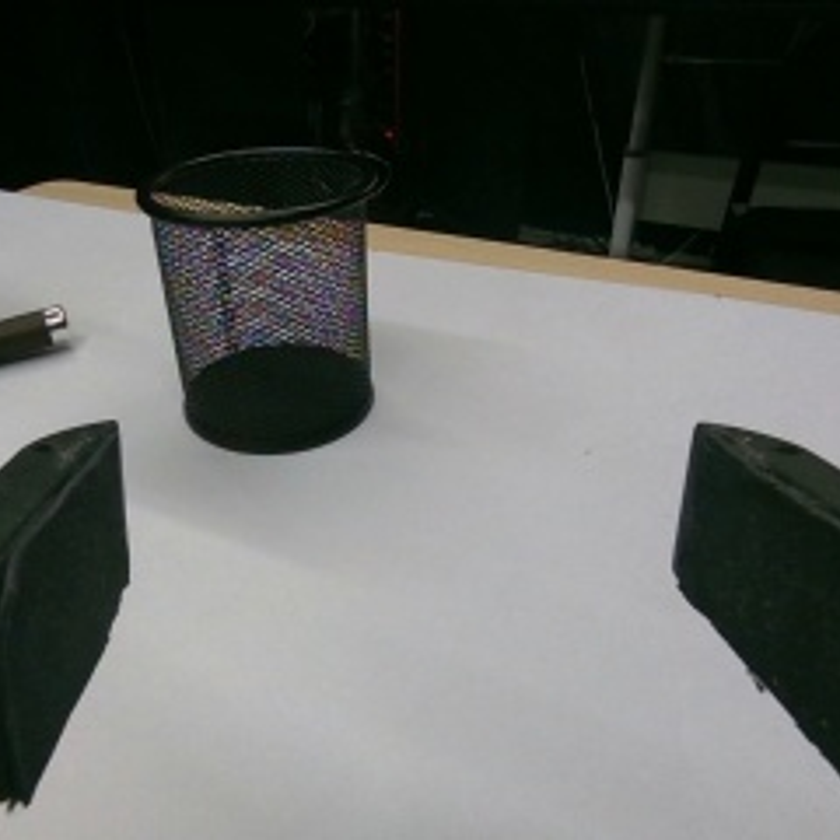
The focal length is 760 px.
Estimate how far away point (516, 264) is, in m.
0.504
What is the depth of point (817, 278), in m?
0.929
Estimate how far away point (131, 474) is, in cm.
30.0
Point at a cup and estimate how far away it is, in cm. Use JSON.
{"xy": [239, 288], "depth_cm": 26.6}
